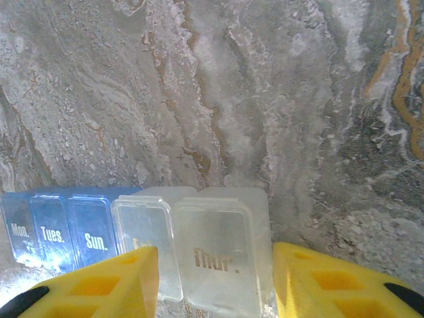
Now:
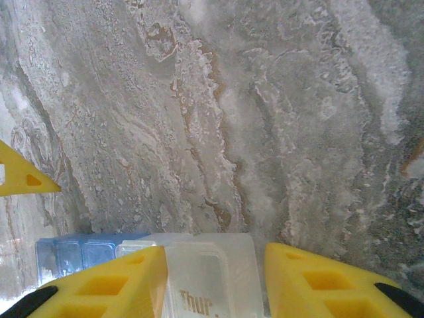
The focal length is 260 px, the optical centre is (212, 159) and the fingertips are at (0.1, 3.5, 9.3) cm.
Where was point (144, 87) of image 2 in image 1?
[113, 44]
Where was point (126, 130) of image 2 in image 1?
[95, 91]
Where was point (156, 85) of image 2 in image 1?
[125, 40]
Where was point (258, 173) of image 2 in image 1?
[235, 115]
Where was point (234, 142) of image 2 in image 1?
[211, 88]
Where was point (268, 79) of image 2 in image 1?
[241, 23]
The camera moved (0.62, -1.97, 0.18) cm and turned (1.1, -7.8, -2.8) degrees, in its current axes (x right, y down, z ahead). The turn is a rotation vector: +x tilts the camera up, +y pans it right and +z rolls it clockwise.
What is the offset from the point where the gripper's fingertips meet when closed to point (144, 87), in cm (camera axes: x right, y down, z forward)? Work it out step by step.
Match in image 1: (113, 44)
Lens distortion: small
Corrected for the turn = (113, 44) rotated by (-1.1, 7.8, 2.8) degrees = (158, 51)
Disparity in y = 51 - 87 = -36 px
Pixels from centre = 51 - 159 = -108 px
Depth = (focal length * move down - pixels from centre * move ahead) / disparity = (260 * (-1.97) - (-108) * 0.18) / (-36) = (-512.2 - (-19.44)) / (-36) = -492.76 / (-36) = 13.7 cm
Right of the camera = (x - centre x) * depth / focal length = (144 - 212) * 13.7 / 260 = -3.6 cm
Down from the camera = (y - centre y) * depth / focal length = (87 - 159) * 13.7 / 260 = -3.8 cm
Offset = (right, down, depth) - fingertips = (-3.6, -3.8, 13.7) - (0.1, 3.5, 9.3) = (-3.7, -7.3, 4.4) cm
Between the fingers? no
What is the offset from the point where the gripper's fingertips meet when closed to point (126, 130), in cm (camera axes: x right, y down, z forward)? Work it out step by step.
Match in image 1: (95, 91)
Lens distortion: small
Corrected for the turn = (95, 91) rotated by (-1.1, 7.8, 2.8) degrees = (139, 95)
Disparity in y = 95 - 130 = -35 px
Pixels from centre = 95 - 159 = -64 px
Depth = (focal length * move down - pixels from centre * move ahead) / disparity = (260 * (-1.97) - (-64) * 0.18) / (-35) = (-512.2 - (-11.52)) / (-35) = -500.68 / (-35) = 14.3 cm
Right of the camera = (x - centre x) * depth / focal length = (126 - 212) * 14.3 / 260 = -4.7 cm
Down from the camera = (y - centre y) * depth / focal length = (130 - 159) * 14.3 / 260 = -1.6 cm
Offset = (right, down, depth) - fingertips = (-4.7, -1.6, 14.3) - (0.1, 3.5, 9.3) = (-4.8, -5.1, 5.0) cm
Between the fingers? no
